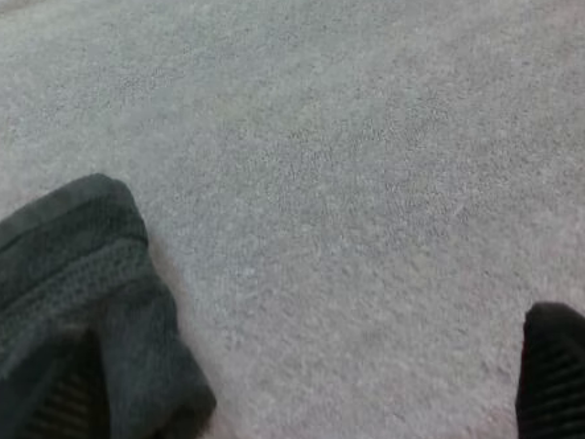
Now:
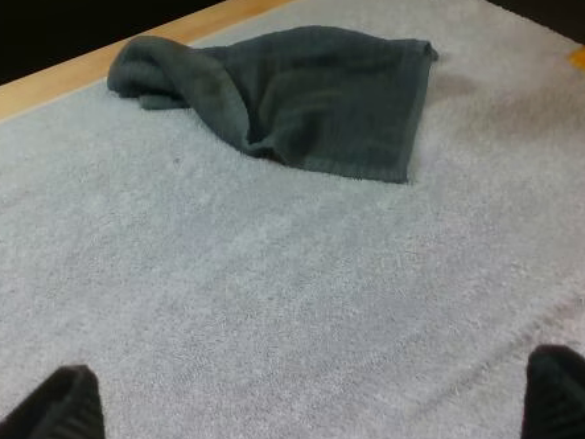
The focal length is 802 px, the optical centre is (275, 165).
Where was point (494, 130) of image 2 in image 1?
out of view
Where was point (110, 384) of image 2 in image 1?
[337, 123]
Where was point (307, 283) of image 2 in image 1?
[572, 52]
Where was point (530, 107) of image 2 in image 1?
out of view
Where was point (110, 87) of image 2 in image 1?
out of view
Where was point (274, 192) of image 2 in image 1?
out of view
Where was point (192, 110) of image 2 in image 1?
out of view
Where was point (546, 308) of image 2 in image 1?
out of view
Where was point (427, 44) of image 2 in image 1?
out of view
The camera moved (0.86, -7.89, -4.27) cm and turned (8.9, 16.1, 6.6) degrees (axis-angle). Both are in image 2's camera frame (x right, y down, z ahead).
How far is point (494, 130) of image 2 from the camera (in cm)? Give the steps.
In image 1: out of view, so can't triangulate
Depth by eye ≈ 66.1 cm
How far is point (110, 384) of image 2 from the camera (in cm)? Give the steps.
In image 1: (337, 123)
Lens distortion: small
Without the rotation = (337, 123) rotated by (-8.9, -16.1, -6.6) degrees = (111, 255)
Disparity in y = 255 − 384 = -129 px
Pixels from centre = 255 − 165 = 90 px
Depth = (focal length × move down − pixels from centre × move ahead) ÷ disparity = (802 × (-7.89) − 90 × (-4.27)) ÷ (-129) = (-6327.78 − (-384.3)) ÷ (-129) = -5943.48 ÷ (-129) = 46.1 cm
